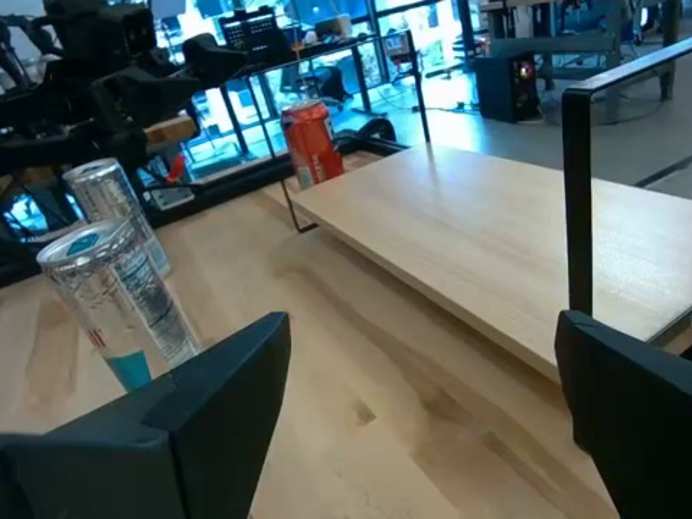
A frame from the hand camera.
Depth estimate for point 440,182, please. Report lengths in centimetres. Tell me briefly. From the lens, point 440,182 is about 45.1 centimetres away.
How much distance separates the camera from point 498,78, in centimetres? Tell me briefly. From the viewpoint of this photo, point 498,78 is 299.9 centimetres away.
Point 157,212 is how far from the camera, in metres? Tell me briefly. The distance between the lens and point 157,212 is 0.644 metres.
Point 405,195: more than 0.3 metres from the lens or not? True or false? true
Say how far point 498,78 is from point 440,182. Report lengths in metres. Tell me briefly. distance from point 498,78 to point 440,182 is roughly 2.927 metres
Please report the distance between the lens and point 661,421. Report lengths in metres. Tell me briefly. Relative to the camera, point 661,421 sits at a depth of 0.073 metres.
